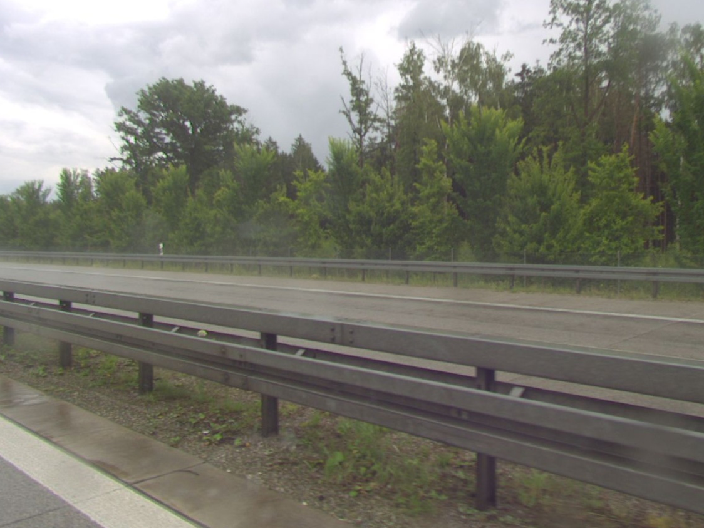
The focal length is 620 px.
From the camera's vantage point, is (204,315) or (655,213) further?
(655,213)

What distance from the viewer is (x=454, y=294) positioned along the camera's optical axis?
54.7ft

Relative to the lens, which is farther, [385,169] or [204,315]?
[385,169]

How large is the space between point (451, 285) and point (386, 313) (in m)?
7.15

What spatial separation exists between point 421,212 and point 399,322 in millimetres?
13023

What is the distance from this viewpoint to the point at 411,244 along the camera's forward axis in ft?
81.2

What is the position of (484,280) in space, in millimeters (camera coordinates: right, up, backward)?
(4811, -583, -22309)

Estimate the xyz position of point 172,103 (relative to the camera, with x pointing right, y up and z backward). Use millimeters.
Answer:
(-20209, 17690, -71878)

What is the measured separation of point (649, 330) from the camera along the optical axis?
1020 centimetres

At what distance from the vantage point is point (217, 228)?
3501 cm

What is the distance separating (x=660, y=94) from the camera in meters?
59.7

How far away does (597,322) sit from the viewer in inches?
436

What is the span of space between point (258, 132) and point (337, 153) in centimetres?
5485

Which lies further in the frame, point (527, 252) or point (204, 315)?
point (527, 252)

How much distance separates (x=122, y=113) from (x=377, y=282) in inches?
2418

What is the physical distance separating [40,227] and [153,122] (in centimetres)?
2781

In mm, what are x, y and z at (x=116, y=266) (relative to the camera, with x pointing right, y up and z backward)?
(-13555, -102, -37643)

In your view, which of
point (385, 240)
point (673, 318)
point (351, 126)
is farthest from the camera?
point (351, 126)

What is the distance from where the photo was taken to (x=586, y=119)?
4098cm

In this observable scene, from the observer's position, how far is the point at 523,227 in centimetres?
2049

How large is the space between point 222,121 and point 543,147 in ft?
200

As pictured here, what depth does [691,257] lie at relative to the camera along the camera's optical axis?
56.2 feet

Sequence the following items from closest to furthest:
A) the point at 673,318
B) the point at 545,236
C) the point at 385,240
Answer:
the point at 673,318, the point at 545,236, the point at 385,240
